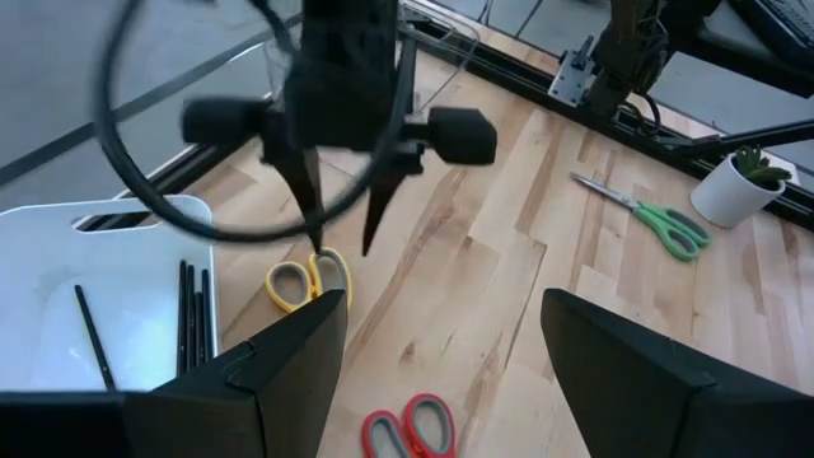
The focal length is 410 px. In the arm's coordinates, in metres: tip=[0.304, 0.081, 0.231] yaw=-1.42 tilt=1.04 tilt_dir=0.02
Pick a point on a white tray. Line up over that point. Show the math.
White tray: at (115, 249)
Where the gripper would land: below the picture
Offset right in the picture: about -0.212 m
Offset up in the picture: about 0.144 m
Picture right, in the arm's axes = (cos(yaw), sin(yaw)) = (cos(-1.42), sin(-1.42)) = (0.150, -0.989)
Picture up, in the arm's axes = (-sin(yaw), cos(yaw)) = (0.989, 0.150)
Move = offset right * picture right + offset up * picture up = -0.212 * (0.150, -0.989) + 0.144 * (0.989, 0.150) = (0.111, 0.231) m
New position = tip + move = (0.304, 0.081) + (0.111, 0.231) = (0.415, 0.312) m
Length of the move = sqrt(0.111^2 + 0.231^2) = 0.256 m
Already lined up (within 0.02 m)? 0.256 >= 0.02, so no
